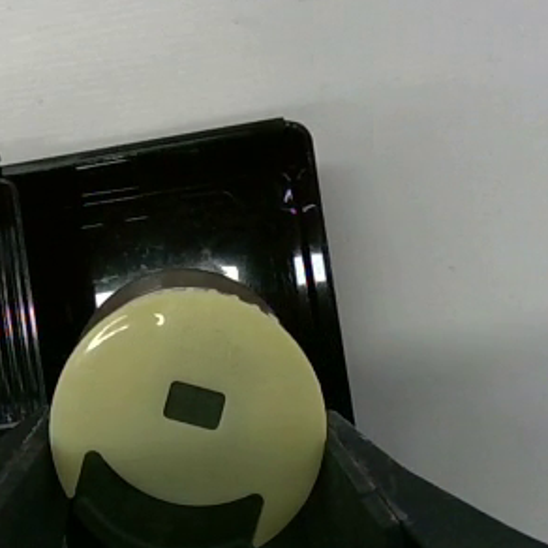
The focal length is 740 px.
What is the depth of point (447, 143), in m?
0.261
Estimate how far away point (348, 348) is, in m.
0.260
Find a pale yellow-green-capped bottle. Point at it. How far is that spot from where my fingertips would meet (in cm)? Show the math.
Where the fingertips would meet: pixel (187, 425), depth ≈ 14.9 cm
Pale yellow-green-capped bottle: pixel (188, 419), depth ≈ 12.3 cm
Forward = object depth - fingertip depth = 12.3 - 14.9 = -2.6 cm
Right of the fingertips ≈ 0.0 cm
Down from the fingertips ≈ -0.5 cm
Total distance = √(forward² + right² + down²) = √((-2.6)² + 0.0² + (-0.5)²) = 2.6 cm
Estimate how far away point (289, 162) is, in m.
0.232
